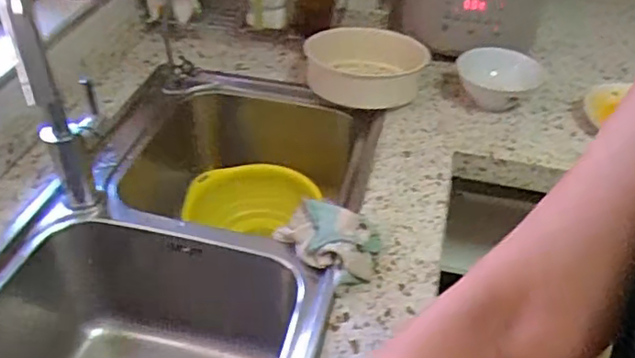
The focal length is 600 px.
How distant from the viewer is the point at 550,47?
1.109 meters

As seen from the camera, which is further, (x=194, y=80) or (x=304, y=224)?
(x=194, y=80)

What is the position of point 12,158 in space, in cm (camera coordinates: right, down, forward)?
(-40.4, -2.7, 79.4)

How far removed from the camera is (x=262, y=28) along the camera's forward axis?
3.476 feet

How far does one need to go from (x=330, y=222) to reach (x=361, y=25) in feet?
1.612

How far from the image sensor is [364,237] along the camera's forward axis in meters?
0.686

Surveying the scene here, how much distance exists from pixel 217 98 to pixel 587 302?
777mm

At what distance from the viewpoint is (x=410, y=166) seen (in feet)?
2.728

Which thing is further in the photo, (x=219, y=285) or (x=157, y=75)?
(x=157, y=75)

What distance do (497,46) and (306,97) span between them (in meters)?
0.325

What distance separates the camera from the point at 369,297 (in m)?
0.659

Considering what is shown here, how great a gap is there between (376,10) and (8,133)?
651mm

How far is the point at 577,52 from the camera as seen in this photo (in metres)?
1.128

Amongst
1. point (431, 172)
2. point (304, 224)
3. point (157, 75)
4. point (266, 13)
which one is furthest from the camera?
point (266, 13)

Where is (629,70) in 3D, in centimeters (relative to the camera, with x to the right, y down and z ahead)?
(56.6, -19.7, 108.7)

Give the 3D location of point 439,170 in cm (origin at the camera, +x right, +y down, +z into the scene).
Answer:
(16.8, -1.2, 82.7)

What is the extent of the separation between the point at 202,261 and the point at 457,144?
15.80 inches

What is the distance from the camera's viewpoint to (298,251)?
715mm

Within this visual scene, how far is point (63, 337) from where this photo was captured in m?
0.784

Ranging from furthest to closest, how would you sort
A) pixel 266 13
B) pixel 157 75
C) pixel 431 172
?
pixel 266 13 → pixel 157 75 → pixel 431 172

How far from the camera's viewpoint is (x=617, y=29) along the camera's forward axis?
3.840 feet

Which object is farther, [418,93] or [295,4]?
[295,4]

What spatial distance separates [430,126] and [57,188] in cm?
53.6
